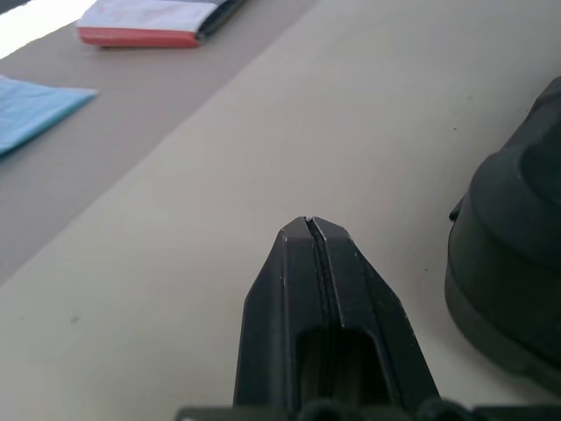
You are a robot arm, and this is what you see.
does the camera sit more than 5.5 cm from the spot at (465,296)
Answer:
yes
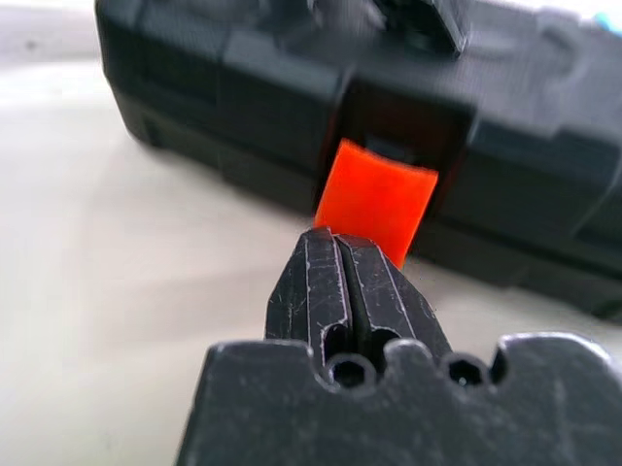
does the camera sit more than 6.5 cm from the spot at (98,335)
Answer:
yes
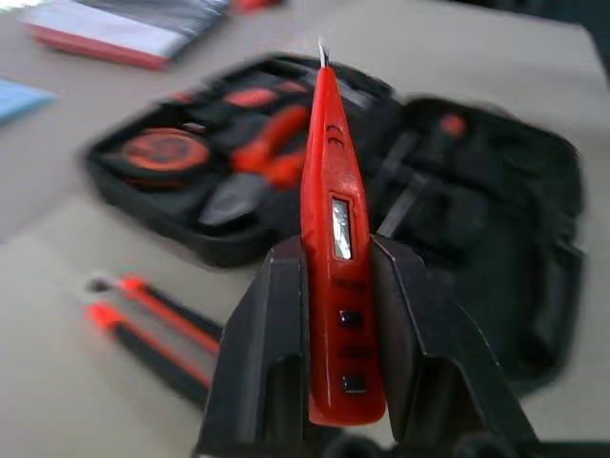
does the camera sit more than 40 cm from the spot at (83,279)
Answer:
no
